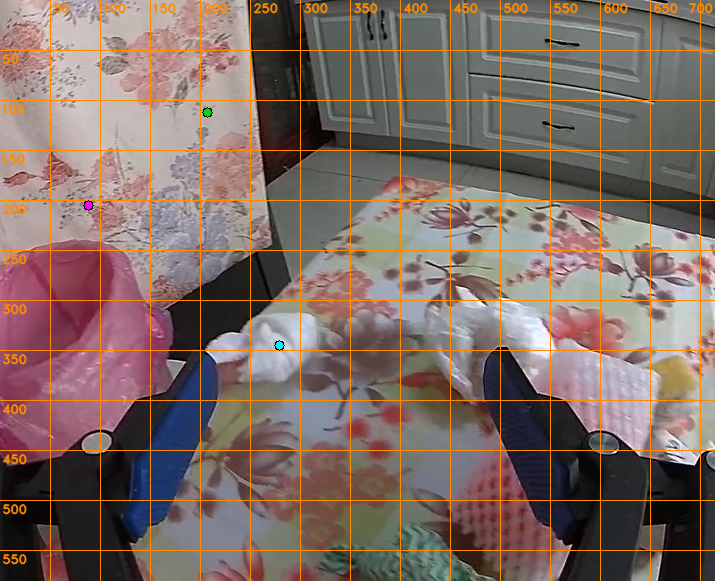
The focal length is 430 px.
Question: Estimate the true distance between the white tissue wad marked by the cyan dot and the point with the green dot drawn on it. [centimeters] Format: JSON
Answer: {"result_cm": 46.5}

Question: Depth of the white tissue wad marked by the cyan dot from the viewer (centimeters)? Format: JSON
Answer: {"result_cm": 29.5}

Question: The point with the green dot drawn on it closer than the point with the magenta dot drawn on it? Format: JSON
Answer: {"result": false}

